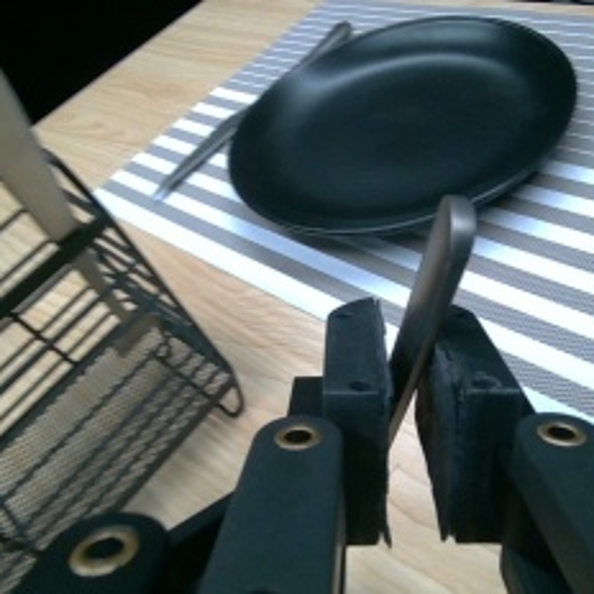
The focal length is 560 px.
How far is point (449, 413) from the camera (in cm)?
7.8
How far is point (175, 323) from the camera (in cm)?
23.8
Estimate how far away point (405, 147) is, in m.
0.340
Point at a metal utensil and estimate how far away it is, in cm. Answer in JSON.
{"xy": [193, 162], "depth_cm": 40.2}
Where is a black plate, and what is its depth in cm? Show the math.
Position in the image: (423, 116)
Edge pixels: (235, 179), (571, 71)
Size in the image = sqrt((571 - 235)^2 + (179 - 71)^2) = 353 px
Real size: about 20.5 cm
Distance = focal length * real size / size in the image = 560 * 20.5 / 353 = 32.5 cm
